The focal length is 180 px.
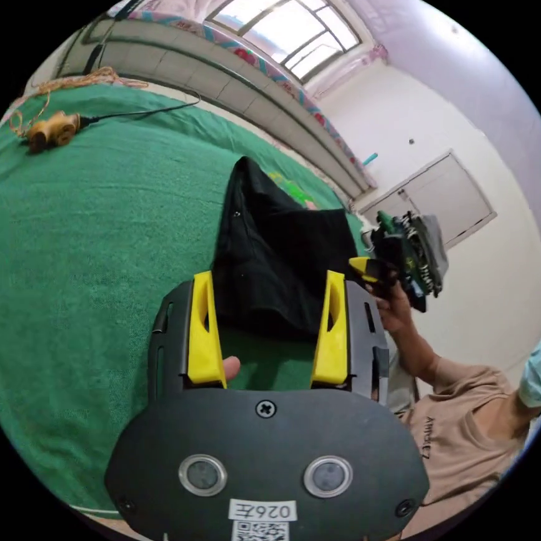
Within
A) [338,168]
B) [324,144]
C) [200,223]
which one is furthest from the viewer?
[338,168]

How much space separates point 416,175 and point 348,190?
0.98 meters

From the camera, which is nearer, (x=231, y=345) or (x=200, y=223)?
(x=231, y=345)

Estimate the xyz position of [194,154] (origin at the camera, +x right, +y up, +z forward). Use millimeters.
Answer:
(-128, 197, 245)

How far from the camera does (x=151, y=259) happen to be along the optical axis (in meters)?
0.13

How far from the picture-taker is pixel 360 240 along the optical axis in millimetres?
736

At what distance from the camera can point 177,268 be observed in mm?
148

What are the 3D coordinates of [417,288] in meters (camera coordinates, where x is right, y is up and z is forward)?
(0.619, -0.074, 0.584)

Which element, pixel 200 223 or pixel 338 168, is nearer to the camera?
pixel 200 223

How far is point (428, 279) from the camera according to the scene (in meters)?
0.56

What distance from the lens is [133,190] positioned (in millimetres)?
143

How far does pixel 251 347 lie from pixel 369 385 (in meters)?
0.12

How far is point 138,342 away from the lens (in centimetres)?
9.9

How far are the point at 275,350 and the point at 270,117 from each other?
1318 mm

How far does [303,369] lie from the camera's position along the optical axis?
0.620 feet

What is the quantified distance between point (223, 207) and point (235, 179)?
2.63 inches

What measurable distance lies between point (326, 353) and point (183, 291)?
0.08 meters

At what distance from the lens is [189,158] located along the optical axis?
231mm

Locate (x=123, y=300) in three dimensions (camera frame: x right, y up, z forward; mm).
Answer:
(-111, -22, 104)

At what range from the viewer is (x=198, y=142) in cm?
27.8

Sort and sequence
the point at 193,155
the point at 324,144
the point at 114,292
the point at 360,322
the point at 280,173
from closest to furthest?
1. the point at 360,322
2. the point at 114,292
3. the point at 193,155
4. the point at 280,173
5. the point at 324,144

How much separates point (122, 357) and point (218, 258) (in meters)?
0.13
